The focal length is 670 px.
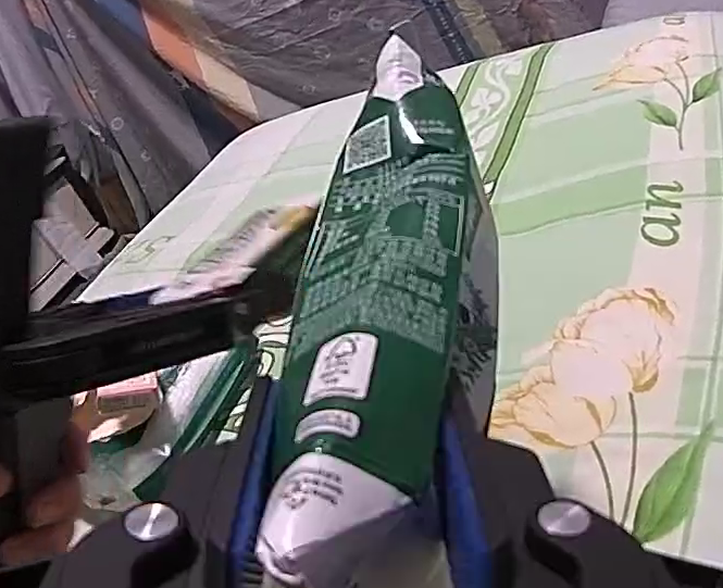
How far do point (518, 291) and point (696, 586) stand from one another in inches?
12.87

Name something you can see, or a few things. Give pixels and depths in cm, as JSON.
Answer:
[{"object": "green snack bag", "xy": [386, 320], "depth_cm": 11.6}]

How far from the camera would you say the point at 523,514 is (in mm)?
85

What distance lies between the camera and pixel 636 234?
373 mm

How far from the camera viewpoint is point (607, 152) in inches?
17.91

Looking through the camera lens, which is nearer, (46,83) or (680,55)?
(680,55)

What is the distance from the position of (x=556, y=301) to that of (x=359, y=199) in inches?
9.68

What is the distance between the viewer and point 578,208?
423mm

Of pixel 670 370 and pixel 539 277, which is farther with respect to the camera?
pixel 539 277

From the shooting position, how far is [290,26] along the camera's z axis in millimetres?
1674

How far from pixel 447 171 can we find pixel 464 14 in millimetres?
1460

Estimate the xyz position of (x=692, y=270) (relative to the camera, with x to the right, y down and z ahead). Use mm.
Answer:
(178, -10, 329)

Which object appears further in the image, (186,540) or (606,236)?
(606,236)

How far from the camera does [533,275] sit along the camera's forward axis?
397 millimetres

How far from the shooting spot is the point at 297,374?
111mm

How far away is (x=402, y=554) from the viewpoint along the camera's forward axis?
9.8 cm

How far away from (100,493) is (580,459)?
0.271 m

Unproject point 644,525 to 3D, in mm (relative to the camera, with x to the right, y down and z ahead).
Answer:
(110, 93, 236)
